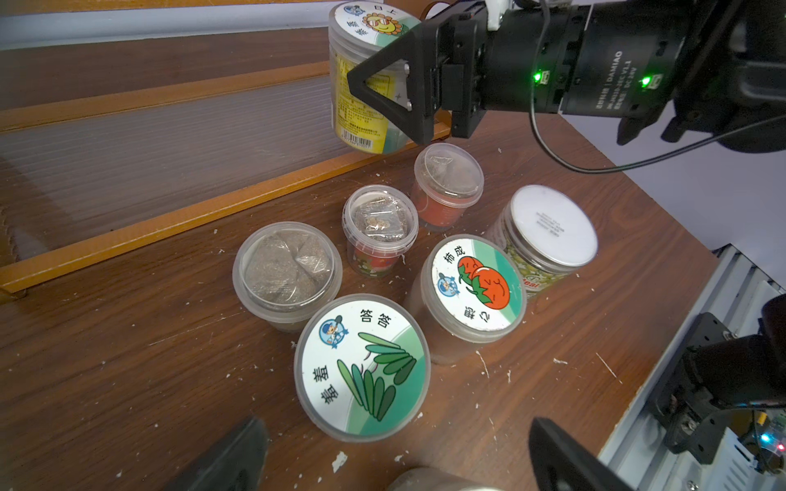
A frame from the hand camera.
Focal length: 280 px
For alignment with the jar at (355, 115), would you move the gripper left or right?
Left, no doubt.
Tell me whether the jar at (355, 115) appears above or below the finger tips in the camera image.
In the camera image, the jar at (355, 115) is above the finger tips.
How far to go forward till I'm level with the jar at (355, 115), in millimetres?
It's 230 millimetres.
